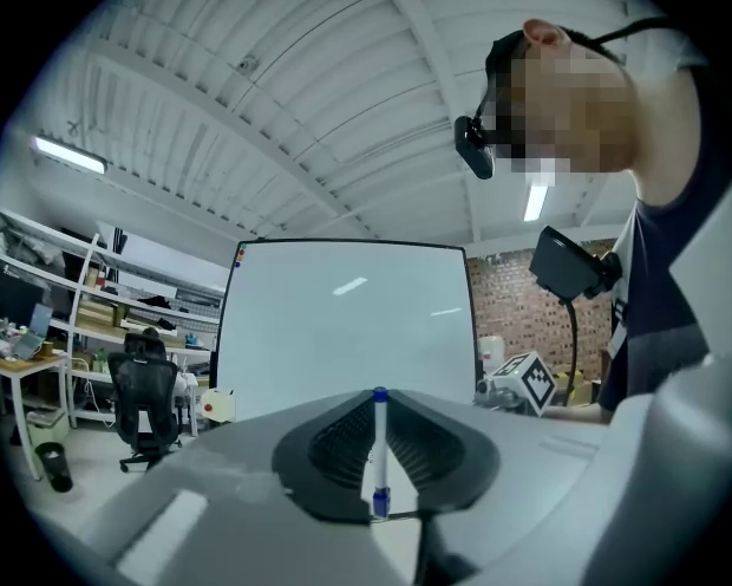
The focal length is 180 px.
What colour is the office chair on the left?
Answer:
The office chair is black.
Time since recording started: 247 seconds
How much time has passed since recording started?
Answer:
247 seconds
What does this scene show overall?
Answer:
A wide fisheye view shows an indoor workshop with a blank board standing in the middle and a marker upright in front of it. A person wearing a head-mounted device is on the right, with a brick wall behind. Shelves, a desk and an office chair are on the left.
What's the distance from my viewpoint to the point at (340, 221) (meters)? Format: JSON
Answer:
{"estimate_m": 2.13}
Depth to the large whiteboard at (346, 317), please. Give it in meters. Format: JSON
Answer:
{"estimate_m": 0.72}
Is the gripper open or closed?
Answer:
Can't tell; its jaws aren't clearly visible
